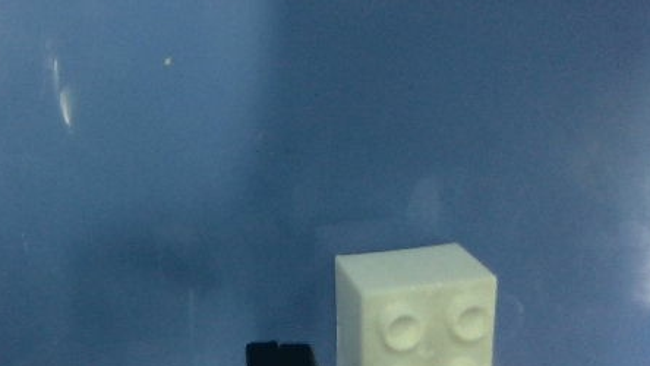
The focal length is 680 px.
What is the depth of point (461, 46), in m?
0.16
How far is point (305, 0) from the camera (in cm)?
15.1
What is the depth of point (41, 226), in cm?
15.5
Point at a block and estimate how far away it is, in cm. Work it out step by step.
Pixel: (417, 305)
Edges: (337, 336), (493, 321)
Apparent size = √((493 − 337)² + (336 − 321)²) = 157 px
True size ≈ 3.6 cm
Distance from the camera = focal length × true size ÷ apparent size = 680 × 3.6 ÷ 157 = 15.6 cm
